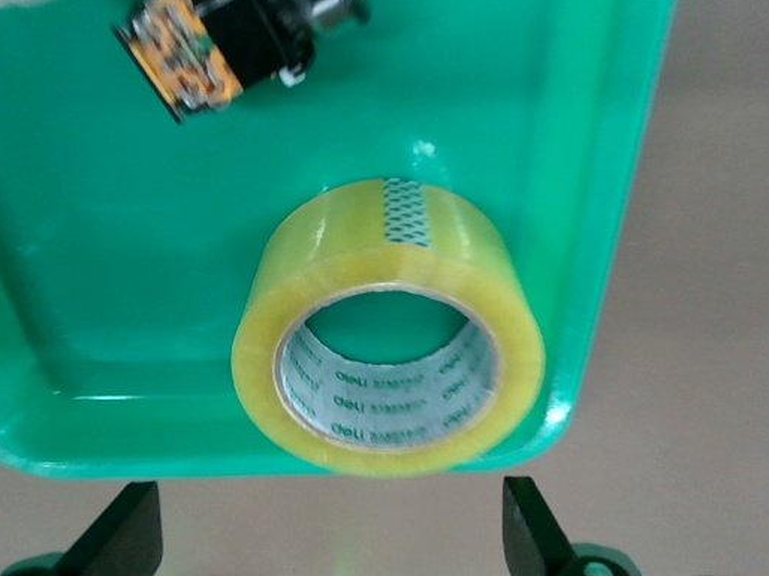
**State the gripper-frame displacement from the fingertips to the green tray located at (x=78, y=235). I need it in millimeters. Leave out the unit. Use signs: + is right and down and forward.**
(-106, -70, 71)

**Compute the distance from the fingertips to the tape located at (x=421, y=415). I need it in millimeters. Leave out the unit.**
84

